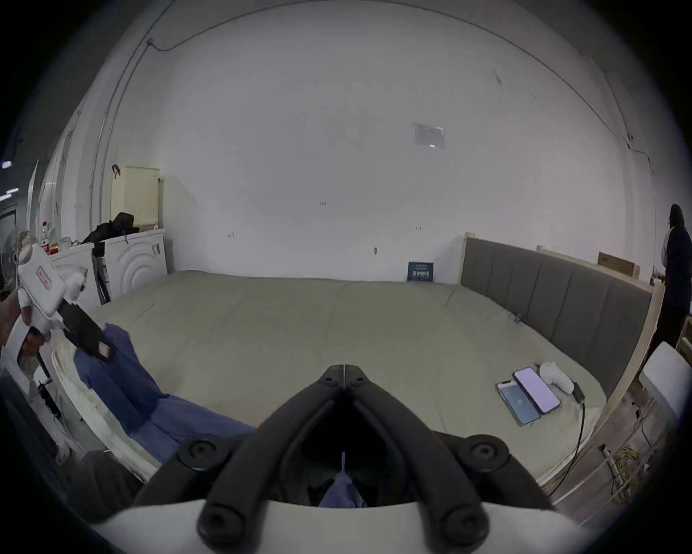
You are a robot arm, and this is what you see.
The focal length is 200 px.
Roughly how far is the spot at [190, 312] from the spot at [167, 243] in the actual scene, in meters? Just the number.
1.131

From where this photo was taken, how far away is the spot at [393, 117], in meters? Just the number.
1.050

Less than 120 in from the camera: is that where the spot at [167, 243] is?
yes

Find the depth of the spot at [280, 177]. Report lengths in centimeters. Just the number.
116.1

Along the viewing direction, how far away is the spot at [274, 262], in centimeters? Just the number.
129.9

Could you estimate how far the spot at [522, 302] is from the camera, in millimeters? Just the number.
629

